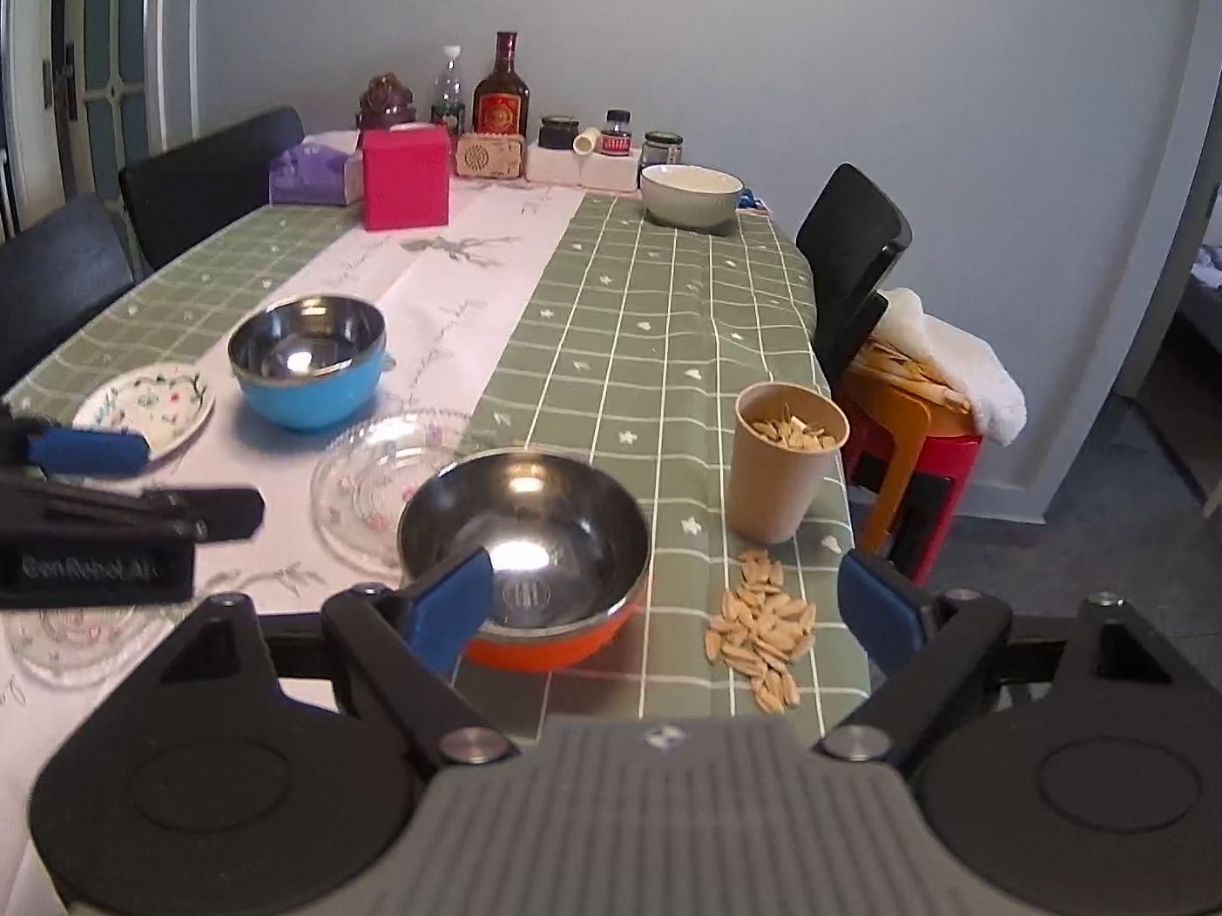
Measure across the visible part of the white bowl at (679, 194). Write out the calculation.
Actual span ≈ 13.7 cm
Edges: (640, 190), (737, 202)
Apparent span = √((737 − 640)² + (202 − 190)²) = 98 px
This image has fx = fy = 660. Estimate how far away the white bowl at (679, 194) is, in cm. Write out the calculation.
Depth = focal length × actual span ÷ apparent span = 660 × 13.7 ÷ 98 = 92.3 cm
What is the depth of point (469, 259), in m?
0.743
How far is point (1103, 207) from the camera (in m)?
1.067
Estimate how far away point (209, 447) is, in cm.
41.6
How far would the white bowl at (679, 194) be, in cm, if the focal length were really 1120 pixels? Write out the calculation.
Depth = focal length × actual span ÷ apparent span = 1120 × 13.7 ÷ 98 = 156.6 cm
